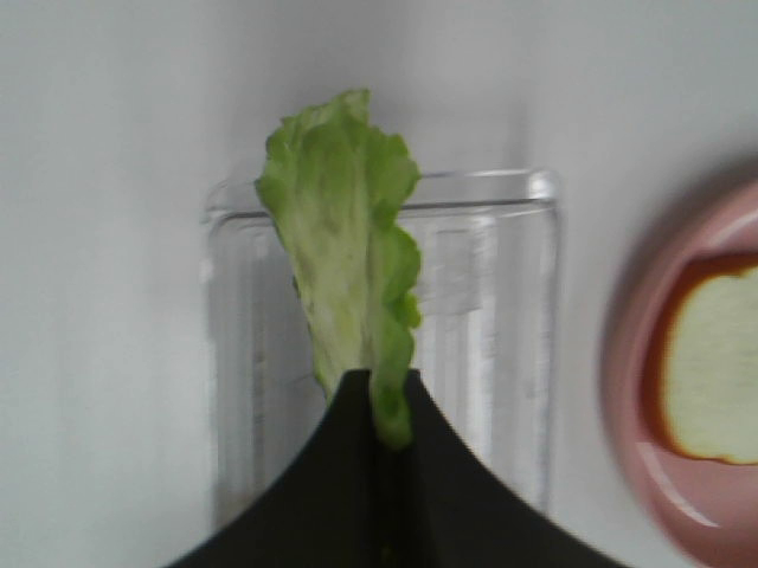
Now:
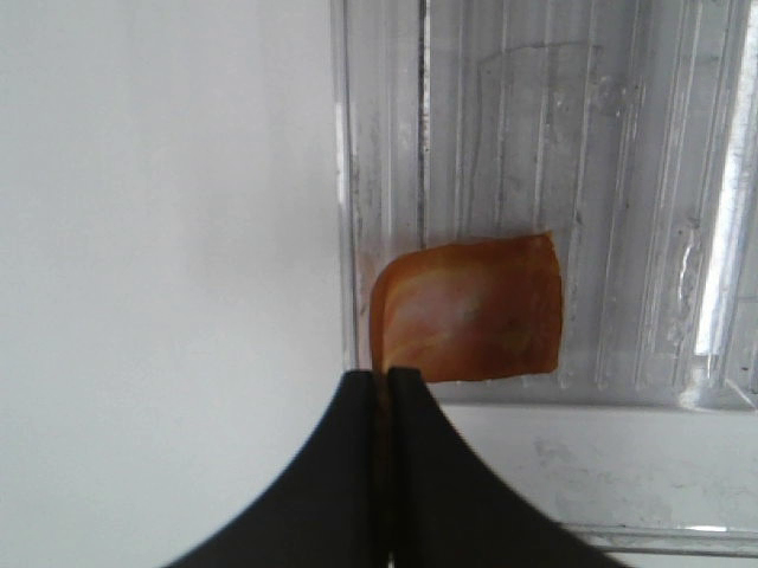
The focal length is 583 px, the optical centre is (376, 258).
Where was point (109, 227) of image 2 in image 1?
[38, 517]
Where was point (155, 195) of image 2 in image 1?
[75, 490]
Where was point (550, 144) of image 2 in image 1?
hidden
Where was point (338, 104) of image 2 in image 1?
[207, 414]
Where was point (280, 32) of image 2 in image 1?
[168, 376]
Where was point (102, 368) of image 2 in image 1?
out of view
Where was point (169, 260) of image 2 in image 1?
[84, 535]
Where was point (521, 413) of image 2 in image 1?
out of view
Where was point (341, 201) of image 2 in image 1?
[212, 475]
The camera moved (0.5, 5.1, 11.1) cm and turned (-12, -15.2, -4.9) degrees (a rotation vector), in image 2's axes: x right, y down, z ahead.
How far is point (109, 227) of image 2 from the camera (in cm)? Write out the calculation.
Same point in image 1: (38, 517)
Lens distortion: small
With the camera's turn undone = (38, 517) rotated by (12, 15.2, 4.9) degrees = (222, 344)
Parallax in y = 344 - 227 = 117 px
Pixels from centre = 344 - 258 = 86 px
Depth = (focal length * move down - pixels from centre * move ahead) / parallax = (583 * 5.1 - 86 * 11.1) / 117 = (2973.3 - 954.6) / 117 = 2018.7 / 117 = 17.3 cm
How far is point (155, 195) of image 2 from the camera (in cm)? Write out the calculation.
Same point in image 1: (75, 490)
Lens distortion: small
With the camera's turn undone = (75, 490) rotated by (12, 15.2, 4.9) degrees = (250, 327)
Parallax in y = 327 - 195 = 132 px
Pixels from centre = 327 - 258 = 69 px
Depth = (focal length * move down - pixels from centre * move ahead) / parallax = (583 * 5.1 - 69 * 11.1) / 132 = (2973.3 - 765.9) / 132 = 2207.4 / 132 = 16.7 cm
